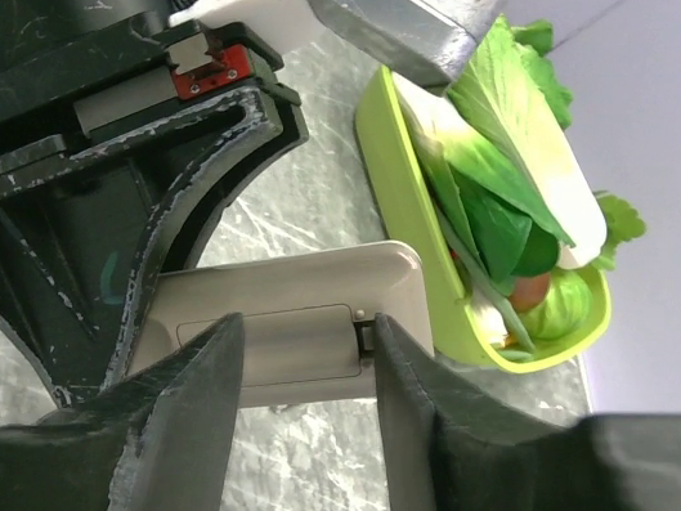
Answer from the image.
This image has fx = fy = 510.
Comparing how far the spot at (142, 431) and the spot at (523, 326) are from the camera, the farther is the spot at (523, 326).
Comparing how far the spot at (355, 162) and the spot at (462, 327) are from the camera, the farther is the spot at (355, 162).
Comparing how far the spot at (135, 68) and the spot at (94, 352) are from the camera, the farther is the spot at (94, 352).
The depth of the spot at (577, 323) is 52.8 cm.
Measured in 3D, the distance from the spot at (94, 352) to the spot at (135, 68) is 8.4 cm.
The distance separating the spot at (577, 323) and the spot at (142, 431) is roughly 53.4 cm.
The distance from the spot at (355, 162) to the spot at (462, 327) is 20.5 cm.
